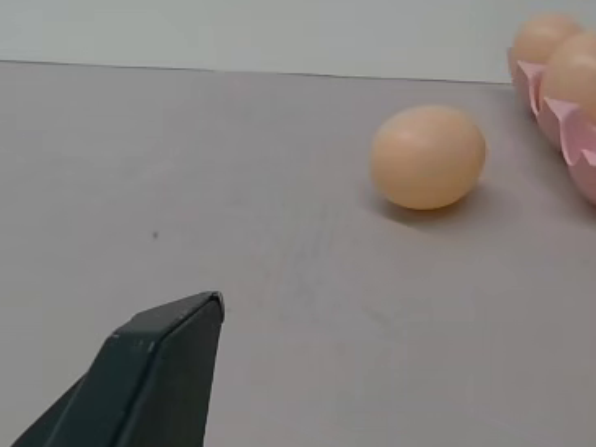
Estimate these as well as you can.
i need the depth for pixel 521,290
Measure in cm.
20.4 centimetres
Which of pixel 484,145 or pixel 500,295 is the shorter distance from the camera?
pixel 500,295
depth of pixel 72,122
Measure in cm.
31.1 centimetres
How far is pixel 249,239 from where the picture was taken? Measure in cm.
23.0 centimetres
If I'm looking through this camera, how far away is pixel 95,199? Measure in cm.
25.3 centimetres
Tell me how far into the scene pixel 443,246 sits, measured from the camera. Measure in cm.
22.7 centimetres
How far is it from pixel 72,122 over to pixel 95,199? Measure in cm.
7.4 centimetres
